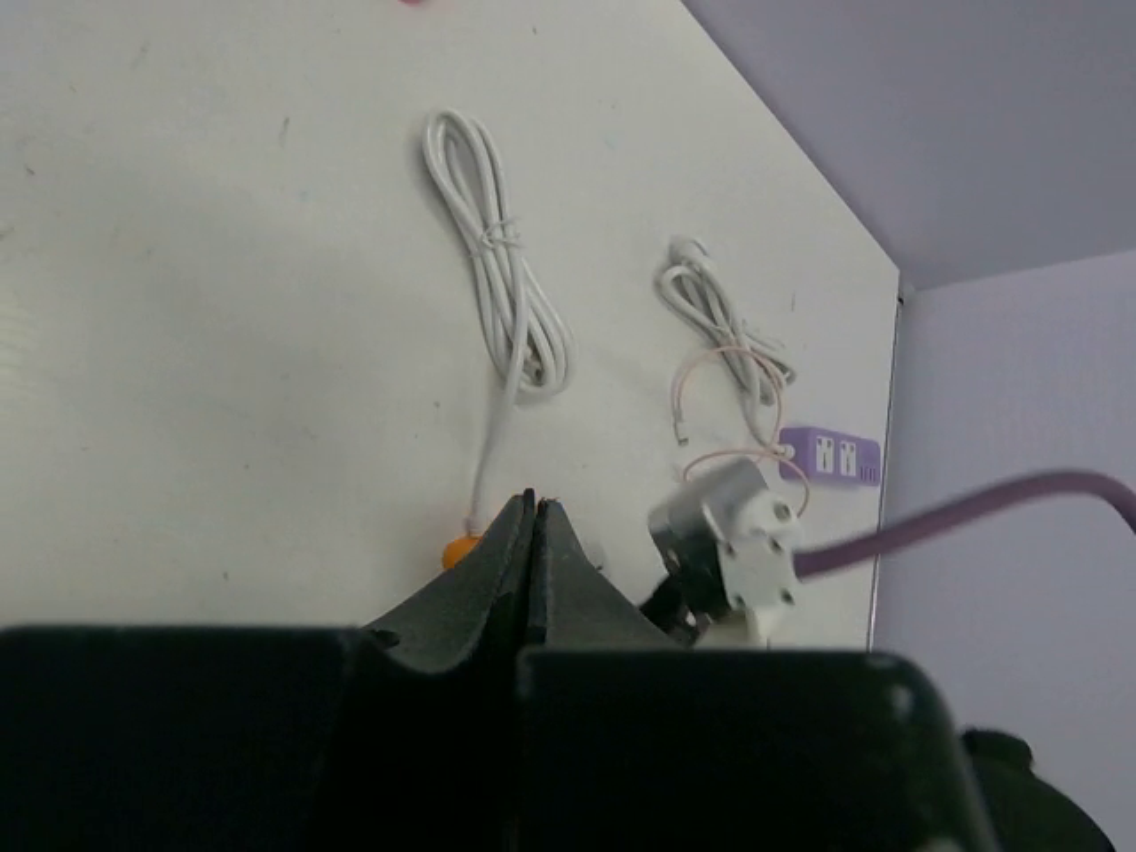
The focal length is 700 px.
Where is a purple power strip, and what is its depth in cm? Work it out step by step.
Position in the image: (829, 457)
Opposite edges: (828, 481), (832, 431)
Size in the image = sqrt((832 - 828)^2 + (481 - 431)^2) = 50 px
True size ≈ 4.8 cm
Distance from the camera = focal length * true size / size in the image = 700 * 4.8 / 50 = 67.2 cm
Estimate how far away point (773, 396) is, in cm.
60.8
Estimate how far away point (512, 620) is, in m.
0.084
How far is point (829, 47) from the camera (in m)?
0.601
